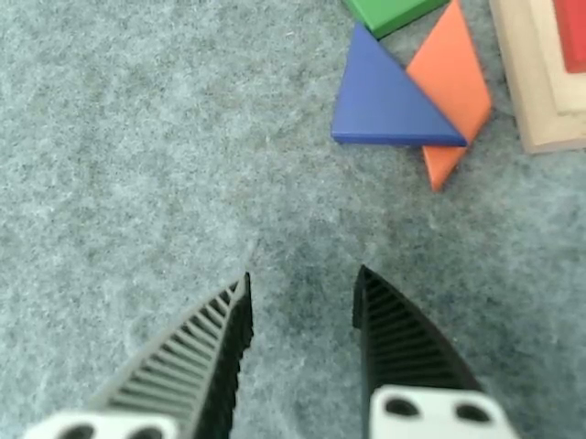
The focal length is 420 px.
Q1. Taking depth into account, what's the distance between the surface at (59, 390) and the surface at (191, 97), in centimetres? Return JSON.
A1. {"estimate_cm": 12.5}

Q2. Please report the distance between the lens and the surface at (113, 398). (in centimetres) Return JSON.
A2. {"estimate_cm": 8.4}

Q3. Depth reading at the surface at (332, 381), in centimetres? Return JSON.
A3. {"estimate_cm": 14.4}

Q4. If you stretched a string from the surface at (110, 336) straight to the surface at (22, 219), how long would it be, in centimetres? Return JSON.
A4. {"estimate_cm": 6.3}

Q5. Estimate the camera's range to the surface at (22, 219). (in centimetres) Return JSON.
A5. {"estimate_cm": 17.3}

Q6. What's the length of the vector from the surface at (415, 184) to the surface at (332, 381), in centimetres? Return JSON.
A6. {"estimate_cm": 7.5}

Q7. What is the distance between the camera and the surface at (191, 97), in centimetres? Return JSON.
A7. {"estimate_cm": 17.1}

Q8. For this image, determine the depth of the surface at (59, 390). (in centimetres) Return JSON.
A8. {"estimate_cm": 16.0}

